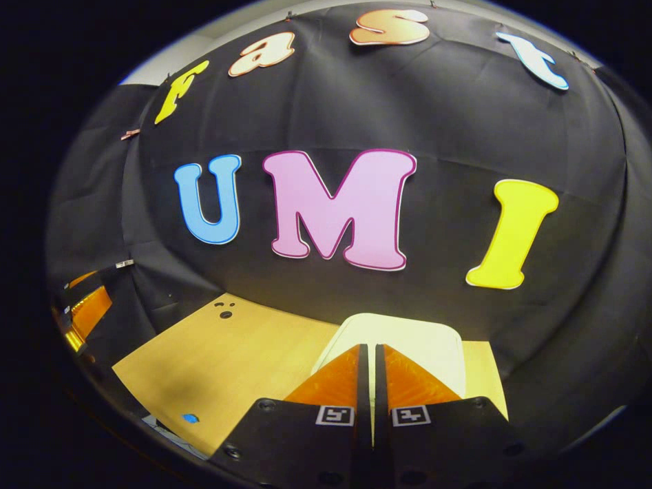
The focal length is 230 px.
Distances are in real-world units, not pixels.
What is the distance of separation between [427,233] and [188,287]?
1.035m

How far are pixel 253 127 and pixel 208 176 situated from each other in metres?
0.221

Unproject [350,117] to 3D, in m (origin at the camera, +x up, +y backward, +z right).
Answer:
(0.304, -0.395, 0.036)

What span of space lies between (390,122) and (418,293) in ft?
1.504

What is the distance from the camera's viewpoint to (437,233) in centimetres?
42.6

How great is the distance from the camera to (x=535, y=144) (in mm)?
254

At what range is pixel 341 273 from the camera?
57.2 cm

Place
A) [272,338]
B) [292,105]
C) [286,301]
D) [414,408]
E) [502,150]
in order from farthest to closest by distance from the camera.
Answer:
[286,301], [272,338], [292,105], [502,150], [414,408]

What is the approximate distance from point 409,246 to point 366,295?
20.4 cm

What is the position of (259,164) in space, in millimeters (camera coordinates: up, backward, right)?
(227, -512, -175)

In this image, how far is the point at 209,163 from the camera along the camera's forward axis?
557 millimetres

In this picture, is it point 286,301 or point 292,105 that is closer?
point 292,105

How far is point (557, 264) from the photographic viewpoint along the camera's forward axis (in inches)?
12.41

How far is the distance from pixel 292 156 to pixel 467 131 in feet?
1.243

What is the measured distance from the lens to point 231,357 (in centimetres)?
55.8

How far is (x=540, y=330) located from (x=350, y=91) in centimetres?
92.5

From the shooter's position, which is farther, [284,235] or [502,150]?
[284,235]

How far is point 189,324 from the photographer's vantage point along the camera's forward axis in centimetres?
69.8

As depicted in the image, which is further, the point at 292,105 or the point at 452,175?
the point at 292,105

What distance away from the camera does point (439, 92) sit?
304 mm

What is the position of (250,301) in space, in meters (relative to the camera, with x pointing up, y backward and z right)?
(-0.268, -0.892, -0.336)

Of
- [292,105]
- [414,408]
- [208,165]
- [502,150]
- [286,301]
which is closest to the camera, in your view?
[414,408]

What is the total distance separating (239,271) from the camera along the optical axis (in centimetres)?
74.9
